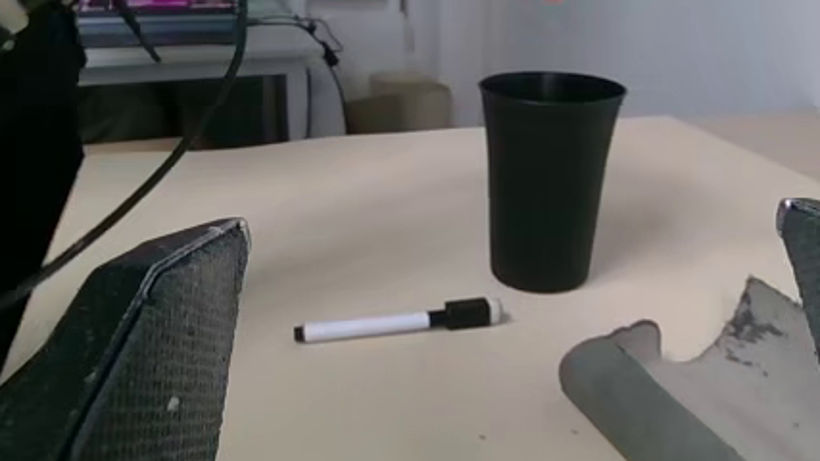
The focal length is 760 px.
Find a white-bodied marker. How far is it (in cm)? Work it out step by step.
Location: (461, 314)
Edge pixels: (294, 333), (502, 310)
Apparent size = √((502 - 294)² + (333 - 310)²) = 209 px
Actual size ≈ 11.0 cm
Distance from the camera = focal length · actual size / apparent size = 760 · 11.0 / 209 = 40.0 cm
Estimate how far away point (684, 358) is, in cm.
38.1
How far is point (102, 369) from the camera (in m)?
0.06
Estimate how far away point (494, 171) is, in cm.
42.5
